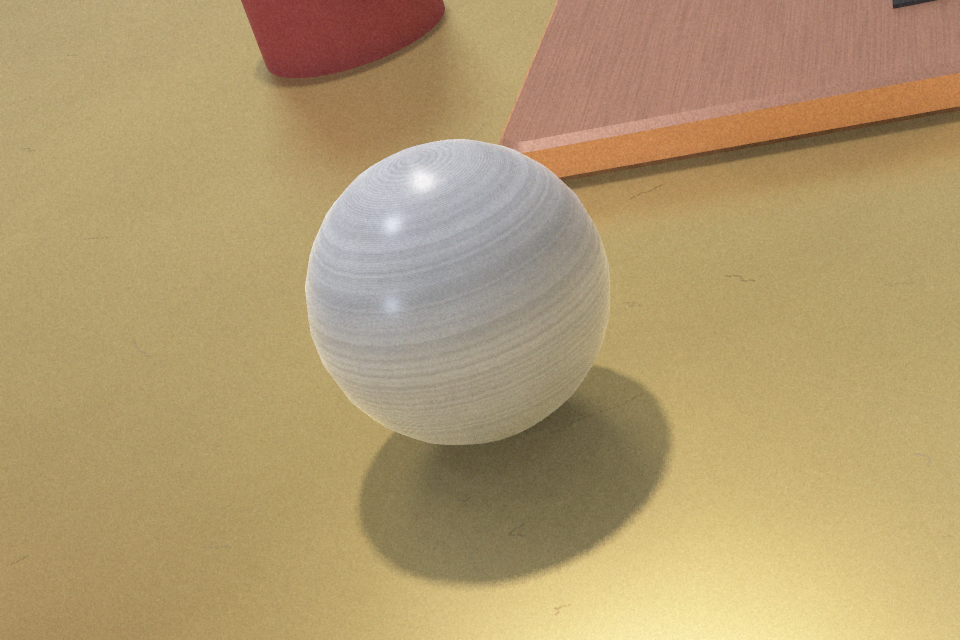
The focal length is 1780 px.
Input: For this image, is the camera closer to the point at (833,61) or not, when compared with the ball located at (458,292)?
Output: No.
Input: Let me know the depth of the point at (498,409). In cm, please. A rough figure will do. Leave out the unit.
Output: 31
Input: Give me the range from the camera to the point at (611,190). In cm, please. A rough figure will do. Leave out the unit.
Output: 42
